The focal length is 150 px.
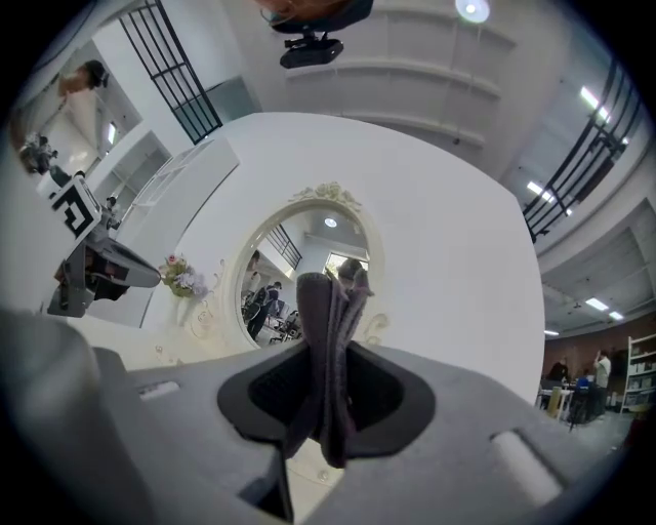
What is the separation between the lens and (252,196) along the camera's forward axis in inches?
29.71

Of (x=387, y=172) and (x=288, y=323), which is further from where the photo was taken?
(x=387, y=172)

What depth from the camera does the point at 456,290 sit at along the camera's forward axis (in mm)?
396

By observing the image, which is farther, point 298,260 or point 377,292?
point 298,260

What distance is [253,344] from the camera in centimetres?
42.6

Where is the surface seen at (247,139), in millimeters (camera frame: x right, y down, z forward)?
(-849, -1276, 1241)

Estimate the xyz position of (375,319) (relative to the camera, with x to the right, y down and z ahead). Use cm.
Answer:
(12.1, 14.8, 38.2)

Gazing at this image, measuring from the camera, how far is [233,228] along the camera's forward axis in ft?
2.213

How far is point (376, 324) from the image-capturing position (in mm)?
377

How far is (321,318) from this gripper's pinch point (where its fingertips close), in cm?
1.8

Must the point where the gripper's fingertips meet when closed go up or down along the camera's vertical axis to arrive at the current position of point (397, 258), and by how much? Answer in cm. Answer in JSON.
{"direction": "up", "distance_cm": 6.5}

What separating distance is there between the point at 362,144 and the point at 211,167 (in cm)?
101.2

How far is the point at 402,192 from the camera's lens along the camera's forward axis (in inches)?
23.61

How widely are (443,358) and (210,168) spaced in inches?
58.63

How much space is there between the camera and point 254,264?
565 mm

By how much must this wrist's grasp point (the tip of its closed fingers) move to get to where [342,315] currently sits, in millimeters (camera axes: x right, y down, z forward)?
(16, -18, -8)

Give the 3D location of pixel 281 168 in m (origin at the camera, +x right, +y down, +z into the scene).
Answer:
(-0.290, -0.570, 0.828)

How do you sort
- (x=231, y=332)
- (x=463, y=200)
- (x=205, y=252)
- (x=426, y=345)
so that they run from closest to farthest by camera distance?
(x=426, y=345), (x=231, y=332), (x=463, y=200), (x=205, y=252)

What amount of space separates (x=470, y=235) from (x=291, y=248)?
2.313 ft

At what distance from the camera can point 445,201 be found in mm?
552

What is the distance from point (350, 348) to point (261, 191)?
88.5 cm

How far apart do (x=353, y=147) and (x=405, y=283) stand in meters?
0.890

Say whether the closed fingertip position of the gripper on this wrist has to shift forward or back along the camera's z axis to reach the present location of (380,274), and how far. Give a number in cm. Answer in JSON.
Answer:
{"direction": "forward", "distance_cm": 32.6}

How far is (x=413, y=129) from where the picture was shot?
313.6cm

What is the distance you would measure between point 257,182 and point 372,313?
0.918 metres

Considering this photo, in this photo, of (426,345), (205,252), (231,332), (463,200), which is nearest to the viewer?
(426,345)

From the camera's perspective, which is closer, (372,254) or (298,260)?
(372,254)
